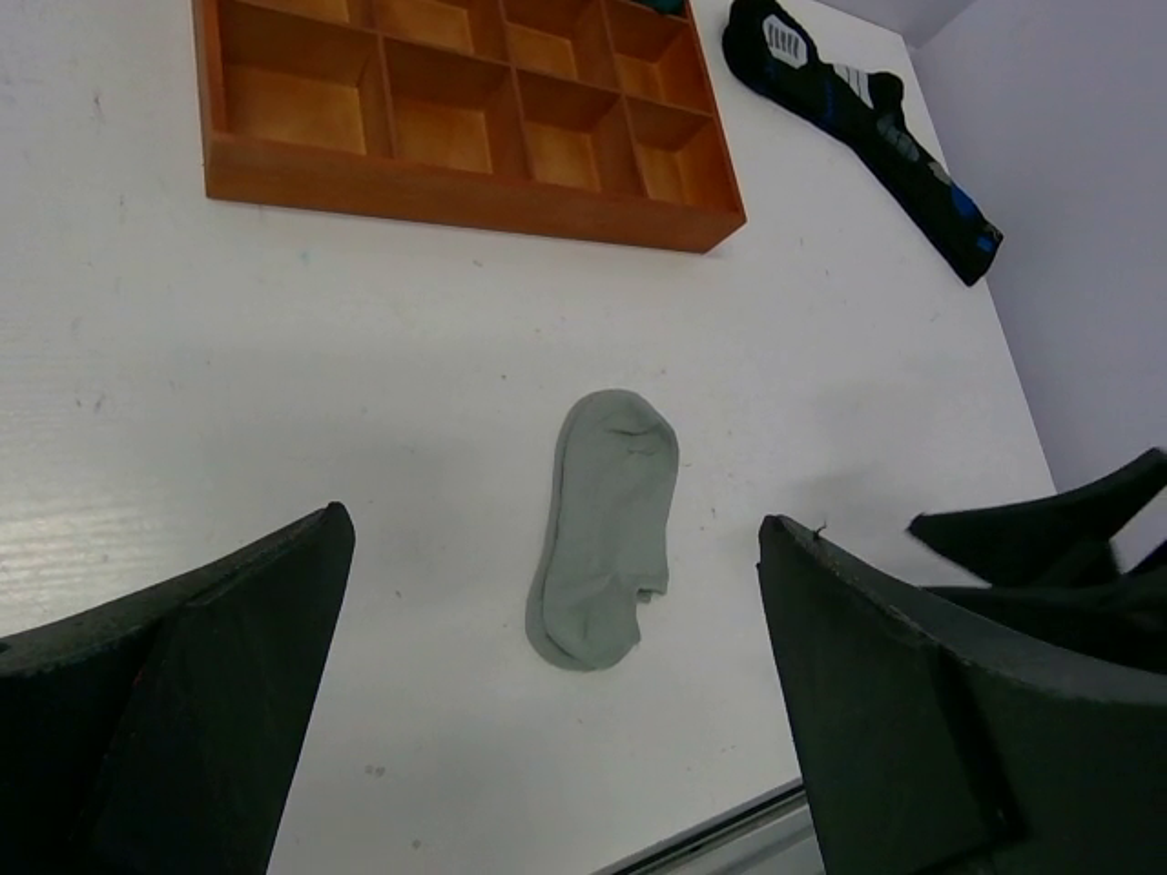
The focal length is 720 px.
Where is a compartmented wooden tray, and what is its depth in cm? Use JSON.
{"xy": [533, 117], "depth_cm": 48.9}
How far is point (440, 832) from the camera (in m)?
0.346
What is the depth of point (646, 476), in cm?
46.2
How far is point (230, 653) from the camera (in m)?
0.099
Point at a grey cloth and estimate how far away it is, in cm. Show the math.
Position in the image: (617, 456)
Endpoints: (583, 669), (634, 395)
Span in the image = sqrt((634 - 583)**2 + (669 - 395)**2) = 279 px
True span ~ 17.3 cm
Depth = focal length * true span / span in the image = 720 * 17.3 / 279 = 44.6 cm
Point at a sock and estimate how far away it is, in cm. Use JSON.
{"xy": [852, 104], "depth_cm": 69.5}
